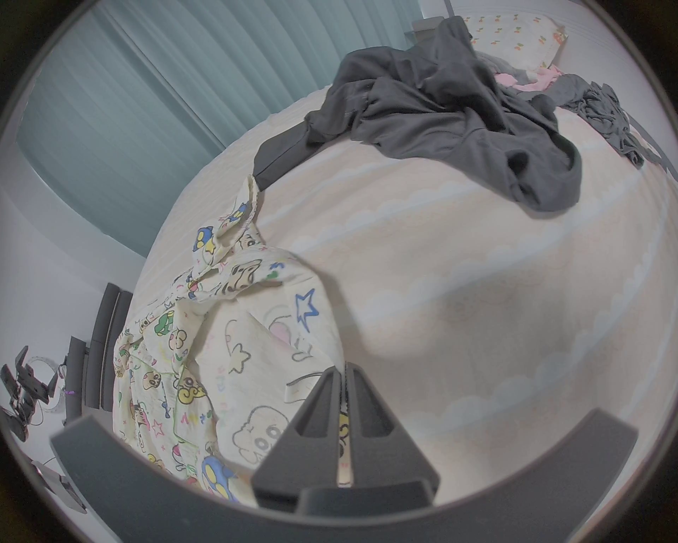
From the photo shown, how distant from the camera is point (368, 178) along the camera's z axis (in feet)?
0.57

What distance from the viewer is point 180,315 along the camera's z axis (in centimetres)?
14.8

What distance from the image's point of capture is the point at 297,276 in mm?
113

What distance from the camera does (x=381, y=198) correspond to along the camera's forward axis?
15.5cm

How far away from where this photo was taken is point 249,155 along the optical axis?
0.46 meters

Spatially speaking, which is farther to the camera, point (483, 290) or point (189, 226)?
point (189, 226)

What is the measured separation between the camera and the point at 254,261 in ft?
0.43

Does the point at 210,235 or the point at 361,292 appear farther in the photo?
the point at 210,235

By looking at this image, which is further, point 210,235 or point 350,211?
point 210,235

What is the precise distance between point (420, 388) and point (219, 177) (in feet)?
2.34

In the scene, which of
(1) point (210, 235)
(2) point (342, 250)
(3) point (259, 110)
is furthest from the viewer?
(3) point (259, 110)

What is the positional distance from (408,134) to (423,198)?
0.08 meters

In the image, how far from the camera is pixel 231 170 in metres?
0.46

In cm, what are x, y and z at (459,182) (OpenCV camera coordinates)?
(10.4, -7.7, 13.0)

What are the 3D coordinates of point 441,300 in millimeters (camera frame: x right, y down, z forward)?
(64, 18, 103)

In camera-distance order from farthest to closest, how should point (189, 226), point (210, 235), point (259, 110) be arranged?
point (259, 110)
point (189, 226)
point (210, 235)

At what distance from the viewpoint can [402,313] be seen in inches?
4.34

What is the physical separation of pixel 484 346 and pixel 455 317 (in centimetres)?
2.4

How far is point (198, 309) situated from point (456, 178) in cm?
28.0

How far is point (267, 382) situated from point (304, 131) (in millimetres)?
292

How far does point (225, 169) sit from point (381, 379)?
0.72m

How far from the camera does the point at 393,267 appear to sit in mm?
125

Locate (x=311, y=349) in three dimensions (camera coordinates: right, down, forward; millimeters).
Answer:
(-17, 48, 109)
